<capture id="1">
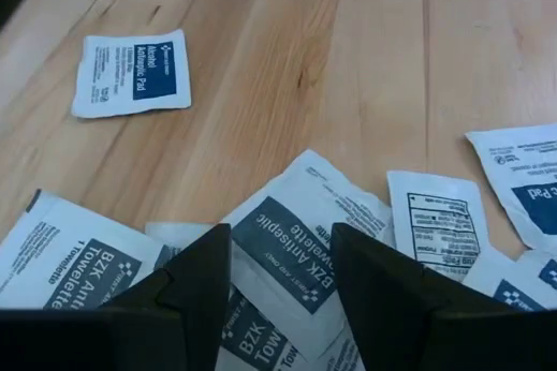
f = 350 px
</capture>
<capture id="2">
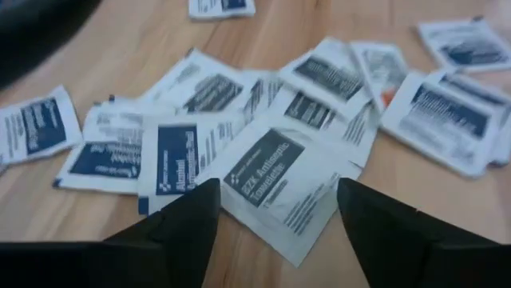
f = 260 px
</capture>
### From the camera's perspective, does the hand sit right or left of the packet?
left

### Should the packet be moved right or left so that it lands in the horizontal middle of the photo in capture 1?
right

